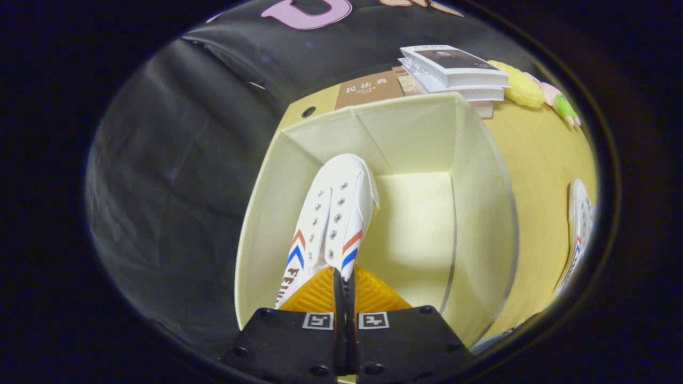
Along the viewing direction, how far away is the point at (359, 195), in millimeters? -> Looks like 141 millimeters.
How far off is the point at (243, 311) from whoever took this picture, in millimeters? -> Roughly 128 millimeters.
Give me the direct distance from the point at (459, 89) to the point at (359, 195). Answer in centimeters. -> It comes to 30.4 centimeters.
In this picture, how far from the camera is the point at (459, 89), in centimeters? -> Approximately 20.2 centimeters.
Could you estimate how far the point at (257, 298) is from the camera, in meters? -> 0.151 meters, roughly.
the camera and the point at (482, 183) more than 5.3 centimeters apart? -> yes
